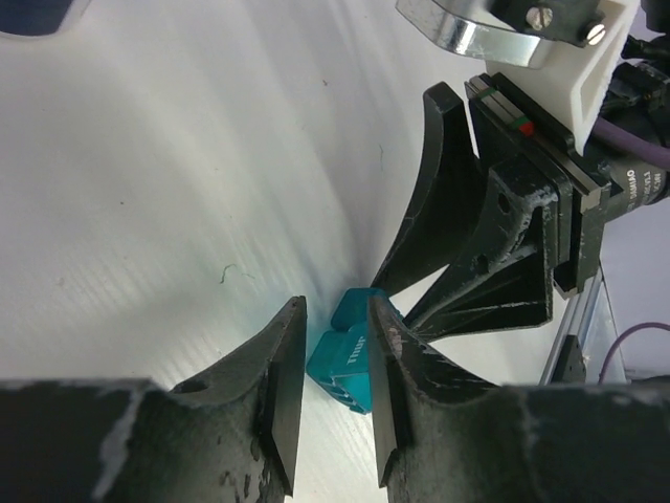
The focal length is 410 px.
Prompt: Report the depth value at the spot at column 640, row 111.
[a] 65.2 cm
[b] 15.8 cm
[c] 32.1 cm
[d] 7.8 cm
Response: [b]

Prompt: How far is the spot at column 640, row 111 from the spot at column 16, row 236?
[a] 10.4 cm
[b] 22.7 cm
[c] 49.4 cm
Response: [b]

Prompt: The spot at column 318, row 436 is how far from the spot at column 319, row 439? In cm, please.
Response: 0.2 cm

